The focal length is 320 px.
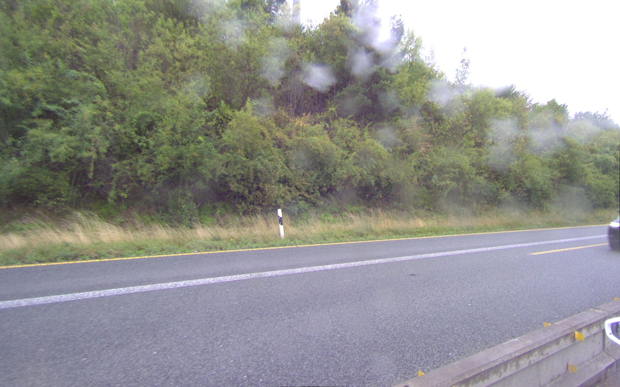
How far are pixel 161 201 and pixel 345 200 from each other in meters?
8.09

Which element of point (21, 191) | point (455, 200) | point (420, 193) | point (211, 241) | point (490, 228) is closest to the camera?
point (211, 241)

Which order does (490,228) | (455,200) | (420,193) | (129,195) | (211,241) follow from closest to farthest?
(211,241) < (129,195) < (490,228) < (420,193) < (455,200)

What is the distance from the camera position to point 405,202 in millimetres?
17437

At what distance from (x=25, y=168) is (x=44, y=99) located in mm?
2517

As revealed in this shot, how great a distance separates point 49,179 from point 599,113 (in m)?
102

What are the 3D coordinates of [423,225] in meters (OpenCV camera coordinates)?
(4.68, 1.21, 13.38)

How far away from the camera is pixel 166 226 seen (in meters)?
10.5

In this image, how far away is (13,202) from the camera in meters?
9.50

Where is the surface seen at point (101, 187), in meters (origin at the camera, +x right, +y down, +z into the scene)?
(-7.34, -0.28, 11.07)

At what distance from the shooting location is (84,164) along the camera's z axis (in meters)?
9.94

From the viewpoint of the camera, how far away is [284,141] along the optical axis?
14.0 metres

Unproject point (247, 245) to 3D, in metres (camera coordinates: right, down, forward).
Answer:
(-1.81, 1.33, 8.89)

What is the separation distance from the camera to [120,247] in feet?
24.9

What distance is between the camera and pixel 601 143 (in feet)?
118

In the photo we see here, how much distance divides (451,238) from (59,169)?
43.0ft

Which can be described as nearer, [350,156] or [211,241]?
[211,241]

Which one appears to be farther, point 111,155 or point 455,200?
point 455,200

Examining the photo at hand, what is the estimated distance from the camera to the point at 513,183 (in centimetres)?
2208

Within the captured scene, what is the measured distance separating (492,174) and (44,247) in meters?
24.7

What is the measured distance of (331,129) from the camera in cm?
1775

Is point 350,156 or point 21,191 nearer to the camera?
point 21,191

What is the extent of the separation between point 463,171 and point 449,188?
133 cm
